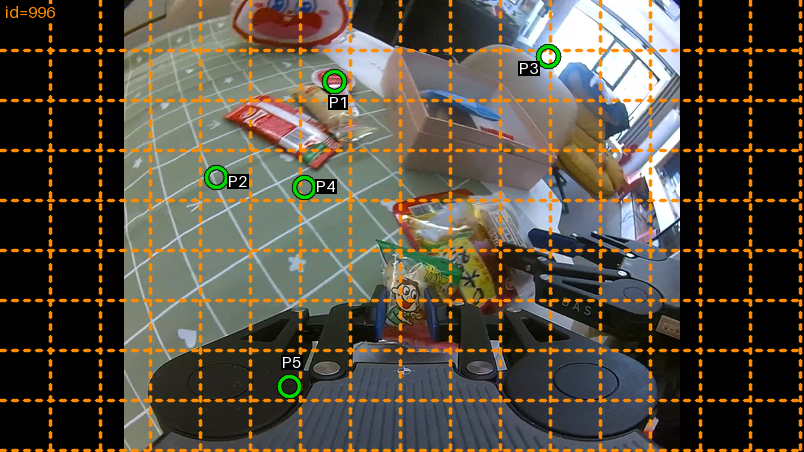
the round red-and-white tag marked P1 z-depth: 29.7 cm
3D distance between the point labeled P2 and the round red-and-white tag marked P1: 20.2 cm
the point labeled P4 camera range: 21.3 cm
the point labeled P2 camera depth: 18.5 cm
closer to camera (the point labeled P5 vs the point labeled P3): The point labeled P5
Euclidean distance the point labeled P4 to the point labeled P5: 18.8 cm
